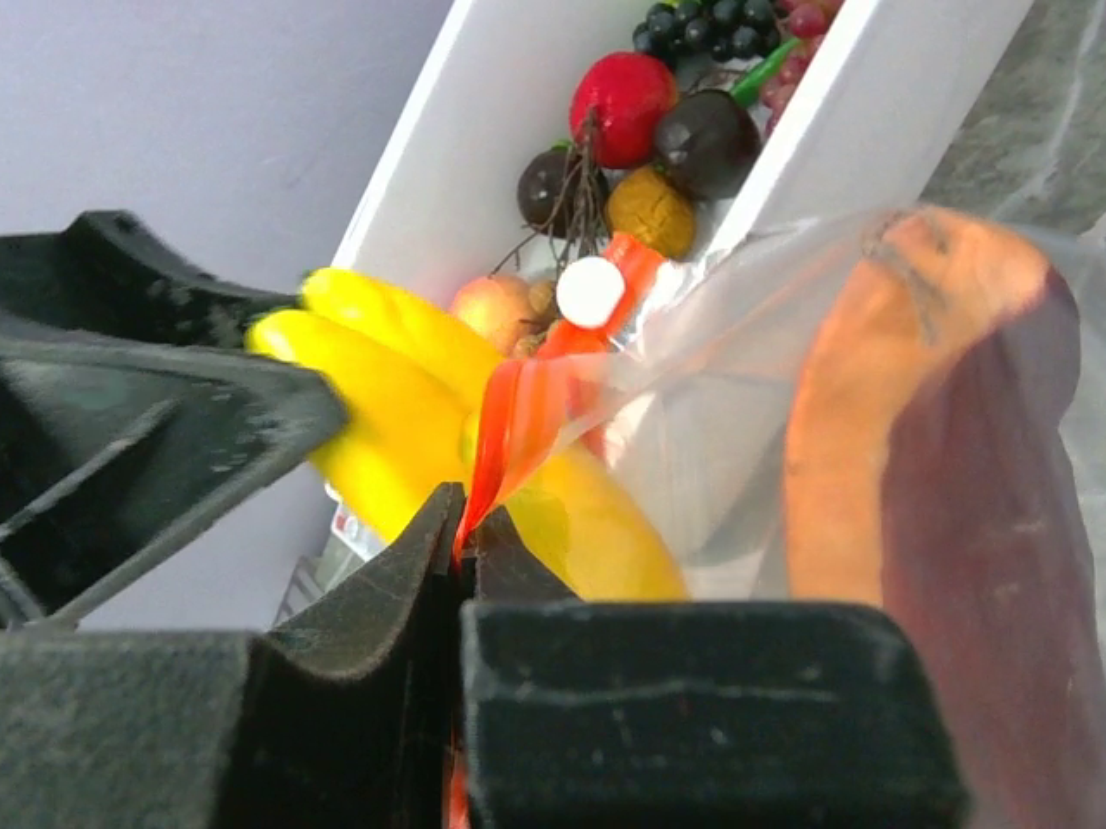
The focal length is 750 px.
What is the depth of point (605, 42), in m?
0.55
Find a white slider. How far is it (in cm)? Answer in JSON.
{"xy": [591, 280], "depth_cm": 44.3}
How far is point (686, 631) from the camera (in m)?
0.03
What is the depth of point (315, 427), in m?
0.15
